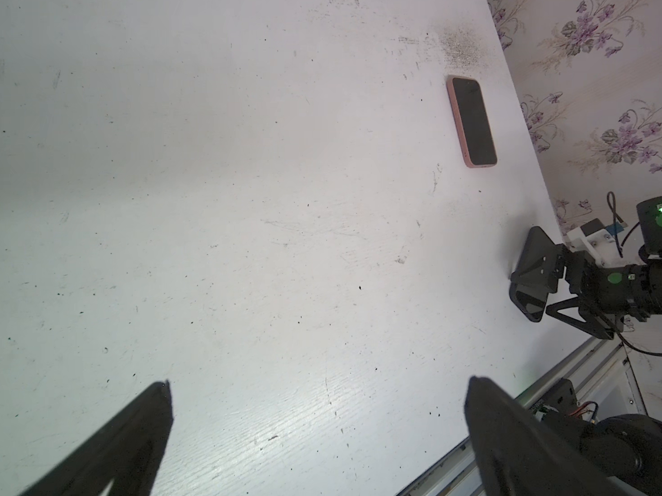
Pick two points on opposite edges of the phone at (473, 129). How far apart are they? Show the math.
Real size ≈ 15.0 cm
Edges: (461, 77), (482, 167)
Size in the image = sqrt((482 - 461)^2 + (167 - 77)^2) = 92 px
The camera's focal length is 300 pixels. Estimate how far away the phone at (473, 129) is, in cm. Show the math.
Depth = focal length * real size / size in the image = 300 * 15.0 / 92 = 48.9 cm
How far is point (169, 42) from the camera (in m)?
0.327
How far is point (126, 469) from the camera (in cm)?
7.4
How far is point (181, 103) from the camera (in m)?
0.320
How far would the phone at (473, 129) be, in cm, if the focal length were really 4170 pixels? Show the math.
Depth = focal length * real size / size in the image = 4170 * 15.0 / 92 = 679.9 cm
